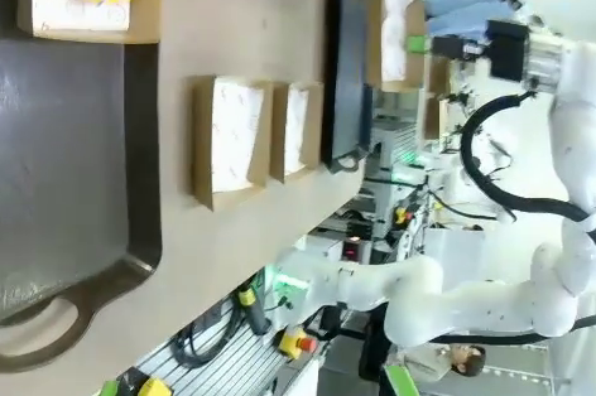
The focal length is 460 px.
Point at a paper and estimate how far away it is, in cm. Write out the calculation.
Position in the image: (236, 104)
Endpoints: (235, 190), (238, 83)
Span in the image = √((238 - 235)² + (190 - 83)²) = 107 px
Actual span ≈ 13.5 cm
Distance = focal length × actual span / span in the image = 460 × 13.5 / 107 = 58.0 cm
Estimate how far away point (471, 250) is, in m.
2.771
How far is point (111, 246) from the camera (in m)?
0.396
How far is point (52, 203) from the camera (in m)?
0.324
